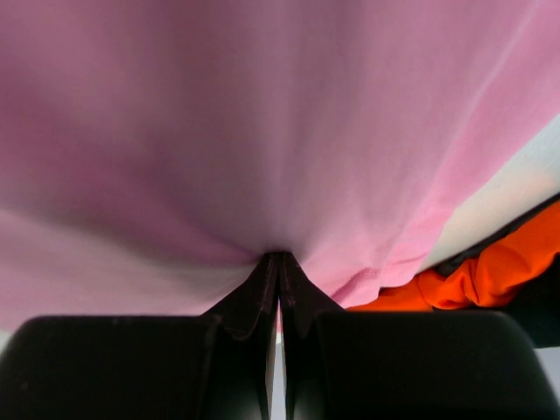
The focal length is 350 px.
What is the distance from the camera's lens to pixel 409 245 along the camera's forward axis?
0.752 feet

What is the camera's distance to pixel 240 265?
158mm

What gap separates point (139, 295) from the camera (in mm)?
155

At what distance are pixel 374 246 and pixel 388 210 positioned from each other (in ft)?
0.118

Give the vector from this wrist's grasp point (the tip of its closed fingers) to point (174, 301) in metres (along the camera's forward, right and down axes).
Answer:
(0.021, -0.051, 0.025)

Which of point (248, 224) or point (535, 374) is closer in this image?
point (535, 374)

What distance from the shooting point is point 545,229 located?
0.267m

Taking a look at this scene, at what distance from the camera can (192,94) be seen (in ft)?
0.275

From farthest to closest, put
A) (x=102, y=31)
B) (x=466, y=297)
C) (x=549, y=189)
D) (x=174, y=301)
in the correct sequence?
(x=466, y=297)
(x=549, y=189)
(x=174, y=301)
(x=102, y=31)

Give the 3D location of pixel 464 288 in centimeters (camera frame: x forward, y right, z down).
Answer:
(31.8, 17.4, 7.4)

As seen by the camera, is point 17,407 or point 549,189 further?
point 549,189

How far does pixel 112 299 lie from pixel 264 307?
0.098 m

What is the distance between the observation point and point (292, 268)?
0.115 m

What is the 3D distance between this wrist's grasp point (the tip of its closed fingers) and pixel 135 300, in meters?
0.069

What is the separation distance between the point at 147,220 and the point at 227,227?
0.030 metres

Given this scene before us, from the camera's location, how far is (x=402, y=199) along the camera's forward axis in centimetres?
16.9

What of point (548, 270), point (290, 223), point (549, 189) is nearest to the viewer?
point (290, 223)

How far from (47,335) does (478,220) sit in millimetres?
270

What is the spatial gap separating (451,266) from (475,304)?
0.040m

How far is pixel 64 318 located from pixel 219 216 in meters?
0.093

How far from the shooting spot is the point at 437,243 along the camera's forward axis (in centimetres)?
26.4

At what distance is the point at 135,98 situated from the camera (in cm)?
8.0

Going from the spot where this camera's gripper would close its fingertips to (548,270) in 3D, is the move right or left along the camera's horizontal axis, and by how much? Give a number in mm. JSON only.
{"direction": "right", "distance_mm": 223}

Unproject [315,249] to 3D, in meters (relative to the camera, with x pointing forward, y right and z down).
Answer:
(0.174, 0.019, 0.021)

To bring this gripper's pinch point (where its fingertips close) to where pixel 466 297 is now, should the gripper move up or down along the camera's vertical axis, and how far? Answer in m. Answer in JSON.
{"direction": "down", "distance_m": 0.063}

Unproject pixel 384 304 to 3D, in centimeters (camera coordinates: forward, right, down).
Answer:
(33.1, 10.4, 9.3)
